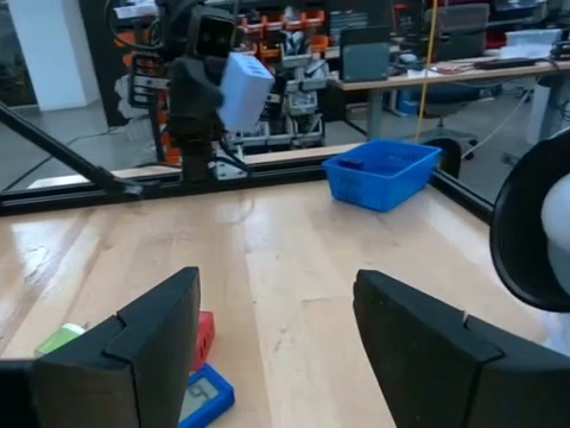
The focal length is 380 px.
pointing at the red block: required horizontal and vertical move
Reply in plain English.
To face the red block head-on, the hand should translate 38 millimetres left and 158 millimetres down.
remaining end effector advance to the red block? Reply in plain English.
Looking down the gripper's axis, the fingertips are behind the red block by 168 millimetres.
